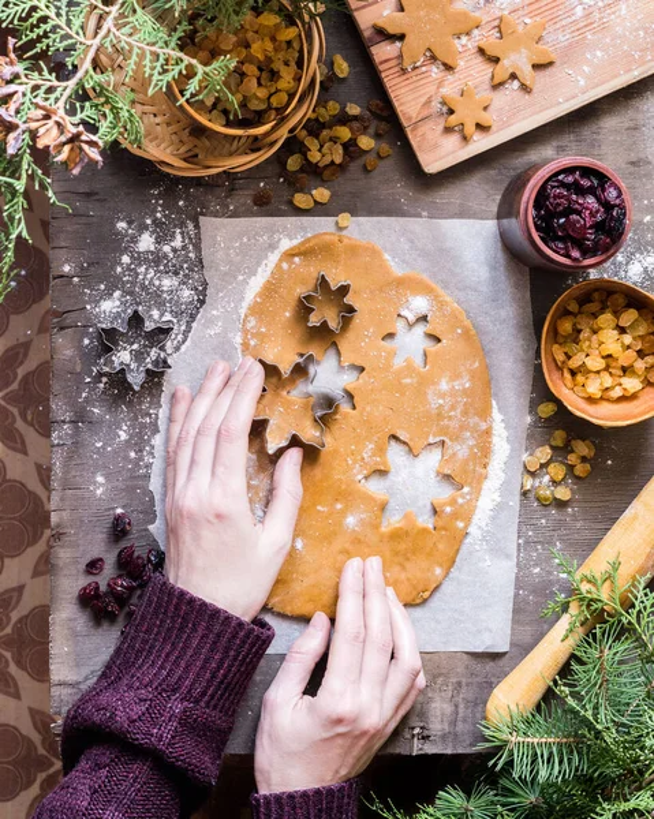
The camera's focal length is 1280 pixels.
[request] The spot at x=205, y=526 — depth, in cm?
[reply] 89.4
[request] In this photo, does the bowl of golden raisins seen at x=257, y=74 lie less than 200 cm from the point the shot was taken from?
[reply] Yes
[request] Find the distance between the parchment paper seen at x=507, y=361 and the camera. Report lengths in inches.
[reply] 37.2
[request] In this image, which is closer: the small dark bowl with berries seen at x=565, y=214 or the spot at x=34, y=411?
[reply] small dark bowl with berries seen at x=565, y=214
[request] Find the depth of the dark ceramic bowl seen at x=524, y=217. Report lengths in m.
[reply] 0.877
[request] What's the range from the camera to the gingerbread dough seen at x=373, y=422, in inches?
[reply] 36.8
